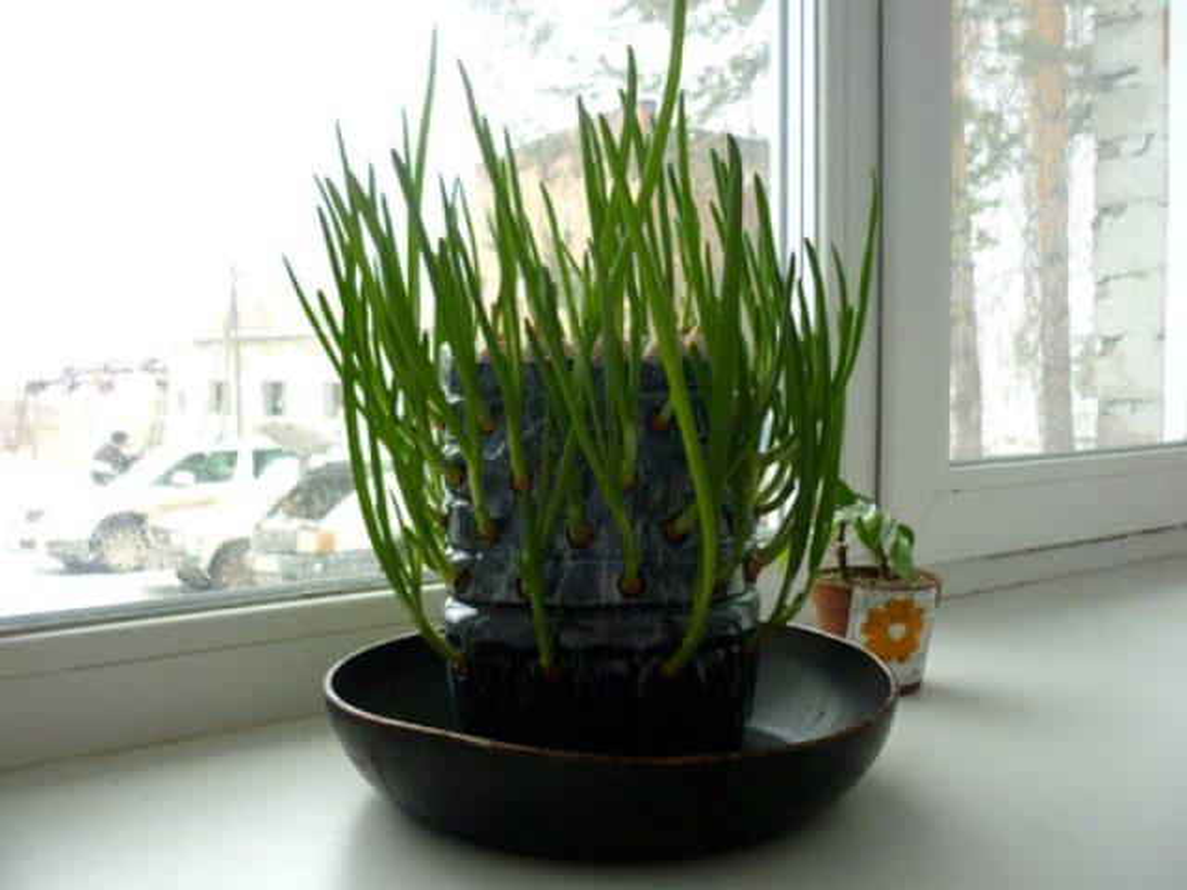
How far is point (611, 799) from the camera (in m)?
0.42
